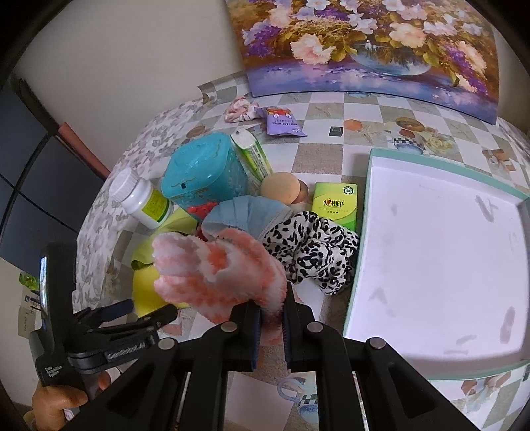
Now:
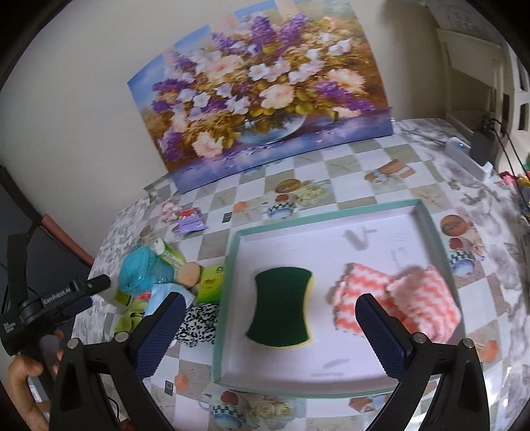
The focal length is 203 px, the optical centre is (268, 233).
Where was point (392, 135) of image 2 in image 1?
[494, 125]
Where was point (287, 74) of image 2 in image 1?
[422, 21]
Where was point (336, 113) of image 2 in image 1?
[458, 79]
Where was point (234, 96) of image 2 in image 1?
[360, 13]
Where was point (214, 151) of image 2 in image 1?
[318, 59]
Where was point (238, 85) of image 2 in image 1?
[368, 5]
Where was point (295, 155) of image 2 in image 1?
[409, 98]
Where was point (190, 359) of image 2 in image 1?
hidden
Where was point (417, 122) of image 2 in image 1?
[509, 126]
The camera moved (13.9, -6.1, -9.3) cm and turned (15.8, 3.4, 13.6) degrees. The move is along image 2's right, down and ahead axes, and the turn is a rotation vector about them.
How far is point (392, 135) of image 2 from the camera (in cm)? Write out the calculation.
Same point in image 1: (494, 125)
Lens distortion: too large to triangulate
Depth ≈ 36.6 cm
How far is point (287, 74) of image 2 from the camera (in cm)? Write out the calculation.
Same point in image 1: (422, 21)
Lens distortion: too large to triangulate
Depth ≈ 33.0 cm
